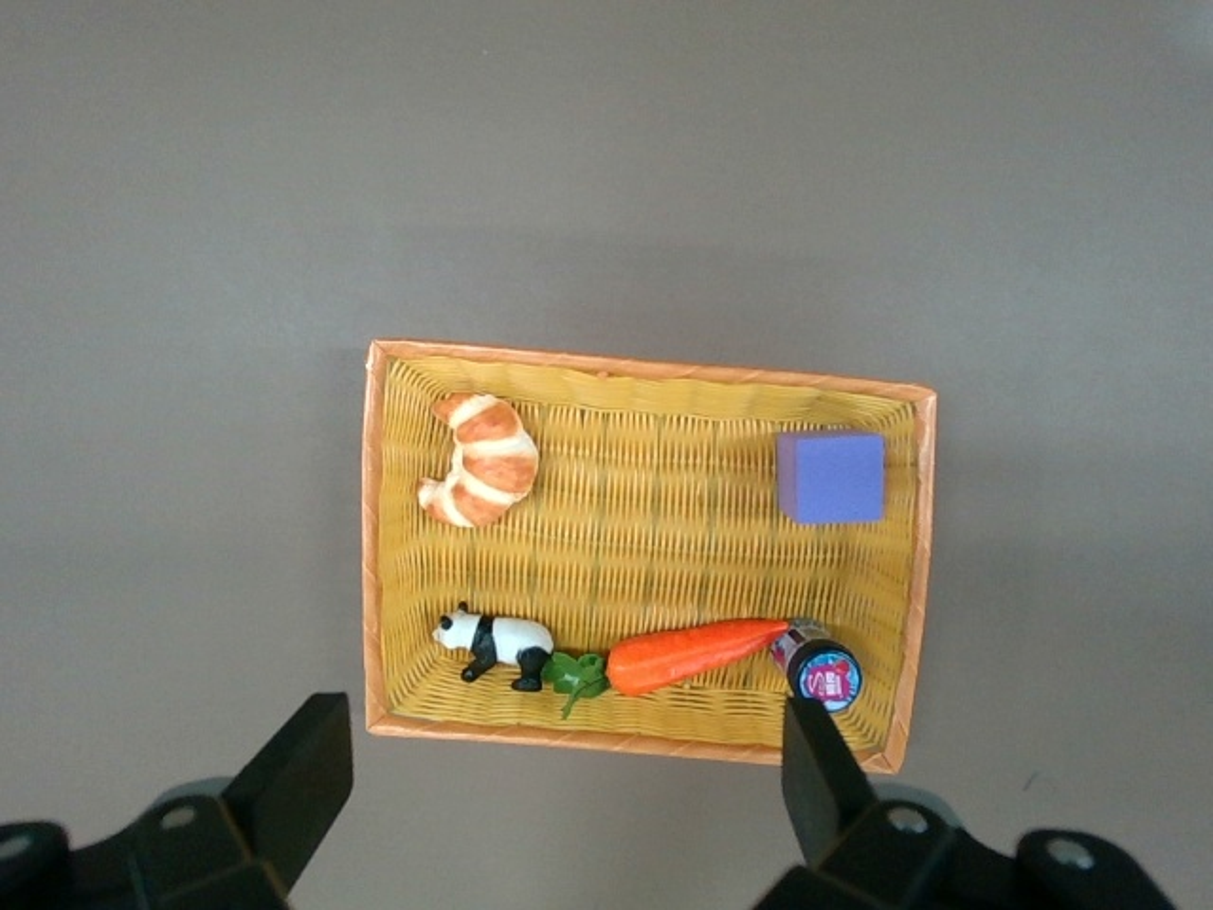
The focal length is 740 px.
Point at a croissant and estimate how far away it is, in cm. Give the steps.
Location: (495, 463)
Endpoints: (468, 526), (492, 397)
Span in the image = √((492 - 468)² + (526 - 397)²) = 131 px
True span ≈ 9.5 cm
Distance from the camera = focal length · true span / span in the image = 740 · 9.5 / 131 = 53.7 cm
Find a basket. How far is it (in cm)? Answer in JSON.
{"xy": [651, 526], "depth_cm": 57.4}
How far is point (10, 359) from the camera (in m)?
0.560
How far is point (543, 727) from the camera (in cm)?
53.5
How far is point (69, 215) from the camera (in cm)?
54.9
